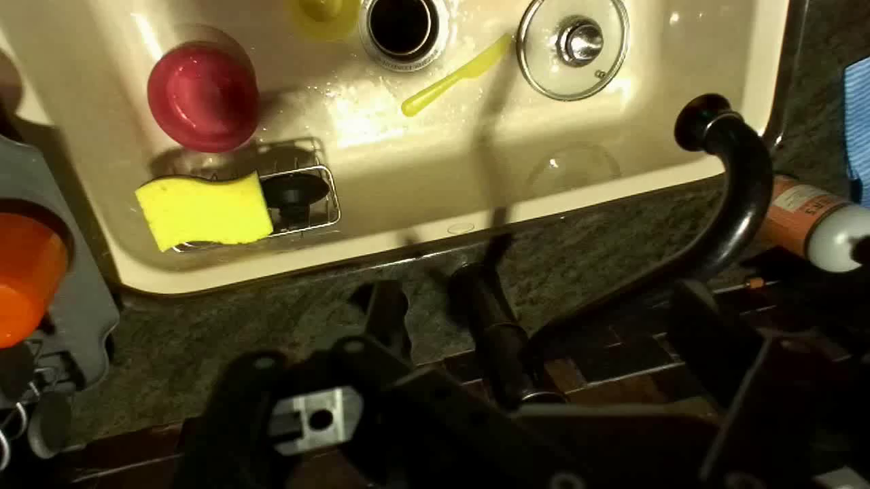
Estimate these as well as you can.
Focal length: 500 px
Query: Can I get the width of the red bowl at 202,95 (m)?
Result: Approximately 0.130 metres
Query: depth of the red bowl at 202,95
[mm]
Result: Approximately 581 millimetres
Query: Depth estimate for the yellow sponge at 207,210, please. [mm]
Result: Approximately 513 millimetres
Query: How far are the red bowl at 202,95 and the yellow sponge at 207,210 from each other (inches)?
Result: Approximately 6.3 inches
